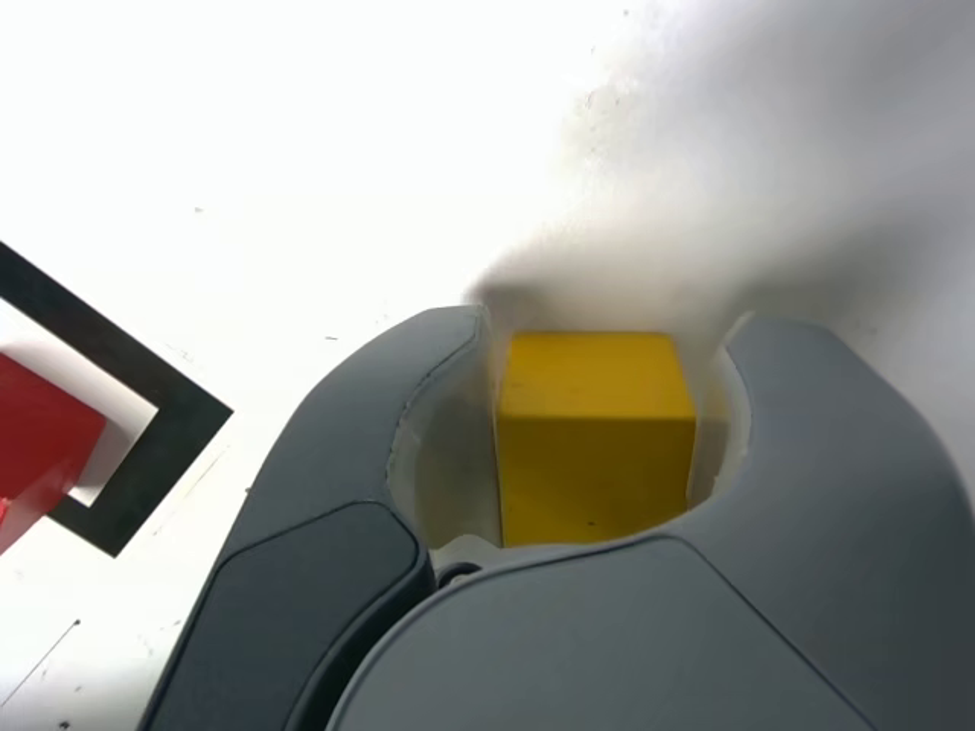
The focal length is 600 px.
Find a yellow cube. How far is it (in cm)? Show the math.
Pixel: (597, 407)
Endpoints: (499, 440), (694, 432)
Span in the image = sqrt((694 - 499)^2 + (440 - 432)^2) = 195 px
True span: about 3.8 cm
Depth = focal length * true span / span in the image = 600 * 3.8 / 195 = 11.7 cm
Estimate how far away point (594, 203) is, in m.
0.14
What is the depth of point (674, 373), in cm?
13.1
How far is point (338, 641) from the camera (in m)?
0.06
